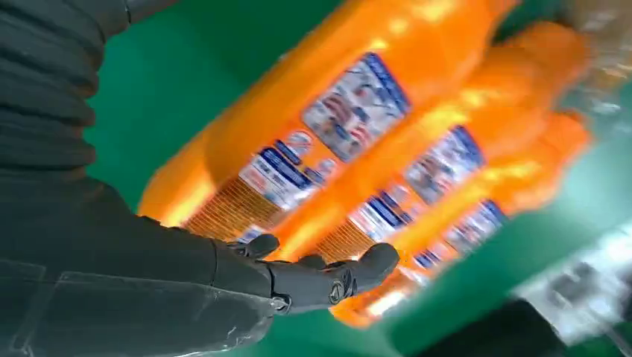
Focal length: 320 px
Depth to point [544, 47], please.
A. 23.8 cm B. 12.8 cm C. 44.2 cm
A.
